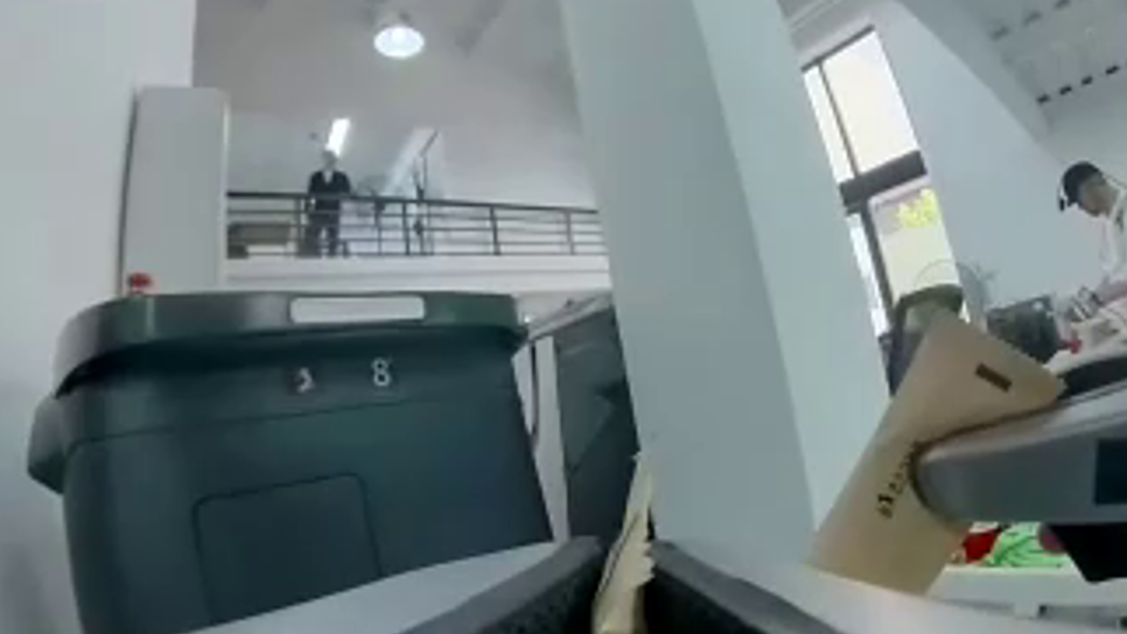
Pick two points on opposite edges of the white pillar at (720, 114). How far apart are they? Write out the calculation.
Actual size ≈ 29.1 cm
Edges: (586, 140), (806, 98)
Size in pixels = √((806 - 586)² + (140 - 98)²) = 224 px
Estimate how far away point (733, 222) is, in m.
0.524
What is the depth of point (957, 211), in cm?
444.7
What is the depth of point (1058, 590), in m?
0.528
